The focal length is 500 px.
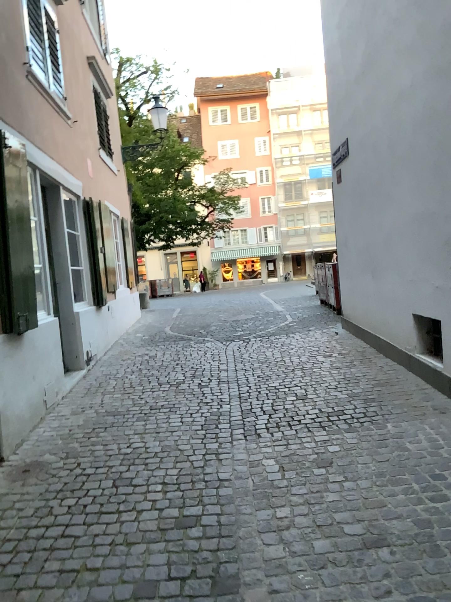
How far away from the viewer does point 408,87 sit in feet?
13.7

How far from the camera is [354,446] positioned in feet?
10.5

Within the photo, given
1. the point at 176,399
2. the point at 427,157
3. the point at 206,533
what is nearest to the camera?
the point at 206,533

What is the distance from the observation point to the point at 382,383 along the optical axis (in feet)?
14.7

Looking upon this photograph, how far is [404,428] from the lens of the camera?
11.2ft

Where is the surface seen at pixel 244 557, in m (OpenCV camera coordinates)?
(0.09, 1.15, 2.20)

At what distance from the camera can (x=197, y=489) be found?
2.86m

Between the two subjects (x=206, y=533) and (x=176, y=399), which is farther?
(x=176, y=399)

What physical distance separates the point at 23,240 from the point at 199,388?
2.16 meters

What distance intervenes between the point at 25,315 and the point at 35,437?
938 millimetres

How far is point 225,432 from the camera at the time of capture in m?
3.69

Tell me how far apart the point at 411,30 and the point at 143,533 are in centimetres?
410

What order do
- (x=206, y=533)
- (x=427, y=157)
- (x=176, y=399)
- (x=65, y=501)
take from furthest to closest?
(x=176, y=399), (x=427, y=157), (x=65, y=501), (x=206, y=533)

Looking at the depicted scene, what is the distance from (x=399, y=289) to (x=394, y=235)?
1.68ft

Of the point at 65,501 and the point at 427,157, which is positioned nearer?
the point at 65,501

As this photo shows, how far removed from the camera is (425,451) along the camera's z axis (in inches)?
119

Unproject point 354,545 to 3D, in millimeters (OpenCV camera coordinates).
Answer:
(567, 1092, 2189)

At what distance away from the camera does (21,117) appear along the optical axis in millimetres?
4652

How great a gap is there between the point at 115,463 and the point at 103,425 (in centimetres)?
77

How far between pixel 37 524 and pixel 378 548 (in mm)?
1688

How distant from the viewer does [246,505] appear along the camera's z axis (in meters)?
2.63

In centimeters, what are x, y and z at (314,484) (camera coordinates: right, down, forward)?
(50, 105, 277)
